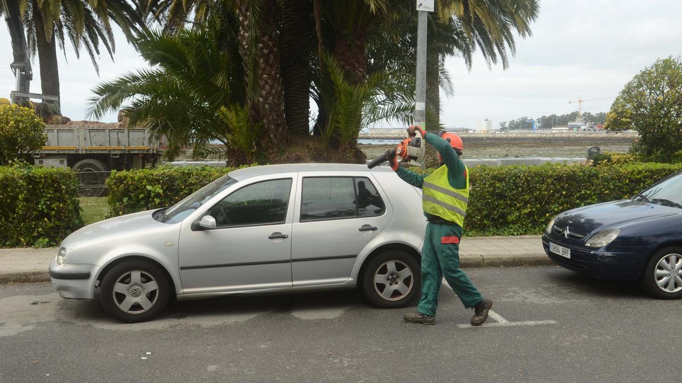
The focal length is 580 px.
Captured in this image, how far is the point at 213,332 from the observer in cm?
518

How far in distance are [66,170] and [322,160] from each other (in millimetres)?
4763

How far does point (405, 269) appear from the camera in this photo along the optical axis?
5.83 metres

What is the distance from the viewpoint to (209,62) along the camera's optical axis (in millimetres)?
11328

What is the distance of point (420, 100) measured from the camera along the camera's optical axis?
8.62 m

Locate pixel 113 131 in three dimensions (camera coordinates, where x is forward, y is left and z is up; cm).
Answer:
(1892, 741, 194)

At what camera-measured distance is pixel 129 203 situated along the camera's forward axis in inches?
333

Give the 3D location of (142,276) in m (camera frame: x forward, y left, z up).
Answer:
(5.36, 1.83, -0.78)

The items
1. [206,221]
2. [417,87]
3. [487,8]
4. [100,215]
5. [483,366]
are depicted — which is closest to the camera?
[483,366]

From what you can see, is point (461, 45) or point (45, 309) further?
point (461, 45)

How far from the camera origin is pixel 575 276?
24.1 ft

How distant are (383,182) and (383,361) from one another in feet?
6.56

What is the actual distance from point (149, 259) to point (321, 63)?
6.84 metres

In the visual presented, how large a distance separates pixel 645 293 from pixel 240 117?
7.10m

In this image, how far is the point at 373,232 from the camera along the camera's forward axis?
5.71 meters

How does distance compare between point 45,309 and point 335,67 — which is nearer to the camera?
point 45,309

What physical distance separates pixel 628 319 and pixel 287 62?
8283mm

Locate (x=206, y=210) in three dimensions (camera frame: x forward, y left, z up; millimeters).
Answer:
(5492, 1270, -183)

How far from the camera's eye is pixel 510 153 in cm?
4047

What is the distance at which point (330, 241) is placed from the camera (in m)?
5.62

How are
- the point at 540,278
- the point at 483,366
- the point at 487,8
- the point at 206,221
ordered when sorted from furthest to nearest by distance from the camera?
the point at 487,8 → the point at 540,278 → the point at 206,221 → the point at 483,366

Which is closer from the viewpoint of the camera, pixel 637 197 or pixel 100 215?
pixel 637 197

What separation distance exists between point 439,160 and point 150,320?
3067 mm
